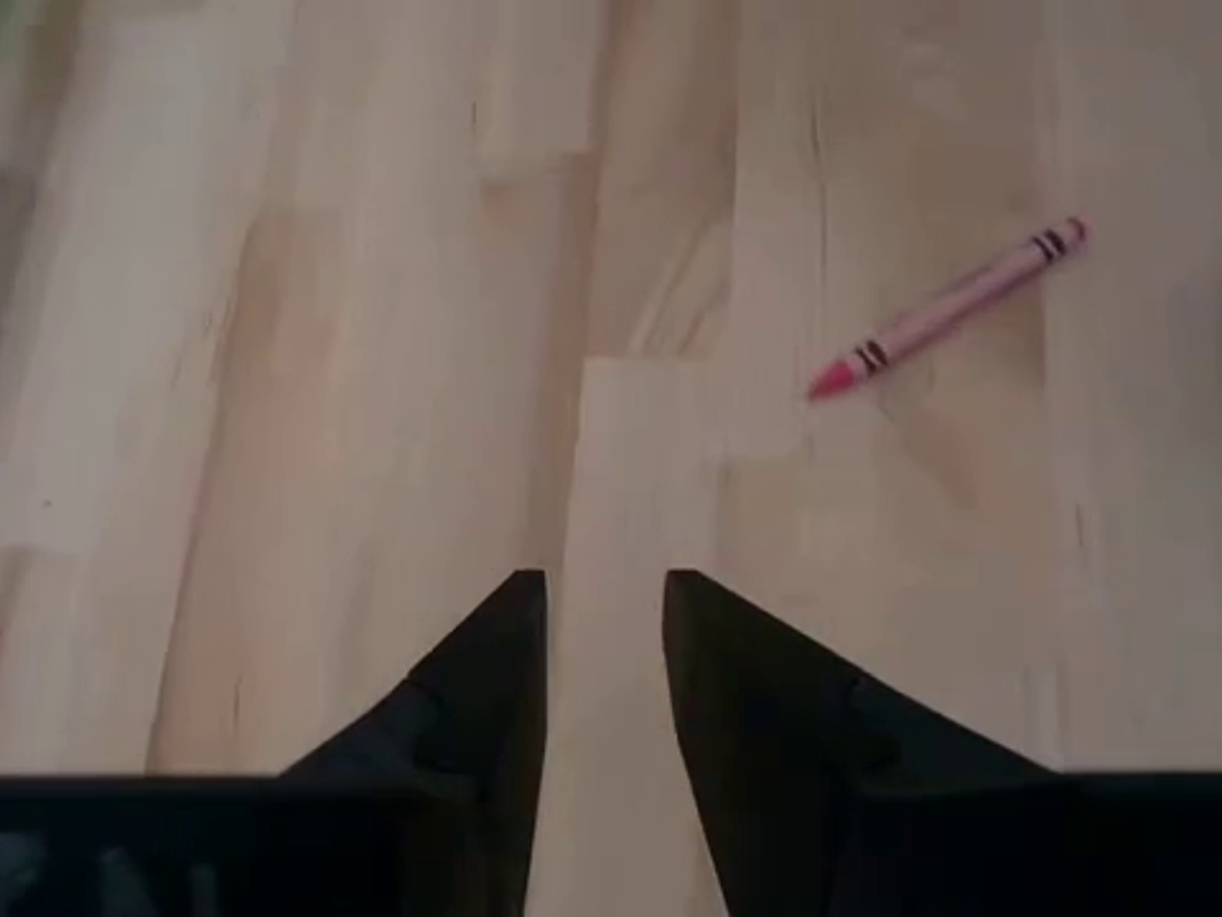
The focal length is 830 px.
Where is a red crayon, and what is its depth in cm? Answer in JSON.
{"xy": [1024, 263], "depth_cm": 24.8}
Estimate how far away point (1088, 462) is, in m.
0.234
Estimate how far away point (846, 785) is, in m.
0.059
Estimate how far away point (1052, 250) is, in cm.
24.6
